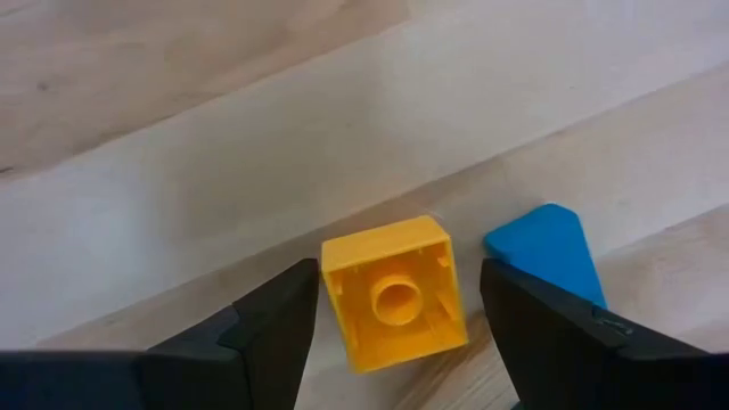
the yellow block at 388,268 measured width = 32 mm
